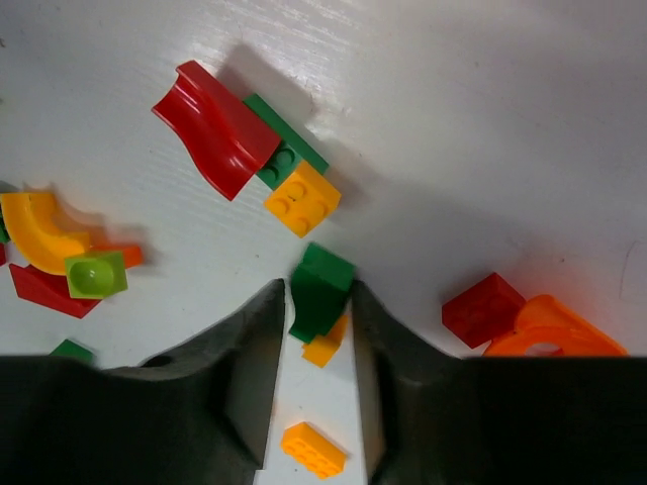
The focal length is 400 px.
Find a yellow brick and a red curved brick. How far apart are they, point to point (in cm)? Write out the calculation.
Yellow brick: pixel (306, 197), depth ≈ 11.3 cm
Red curved brick: pixel (229, 143), depth ≈ 10.4 cm
Offset across the image ≈ 2.4 cm
Depth offset = 11.3 − 10.4 = 0.9 cm
Straight-line distance = √(offset across the image² + depth offset²) = √(2.4² + 0.9²) = 2.6 cm
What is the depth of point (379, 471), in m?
0.071
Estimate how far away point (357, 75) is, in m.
0.111
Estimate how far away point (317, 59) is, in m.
0.111
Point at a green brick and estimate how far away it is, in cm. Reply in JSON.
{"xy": [68, 349], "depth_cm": 20.9}
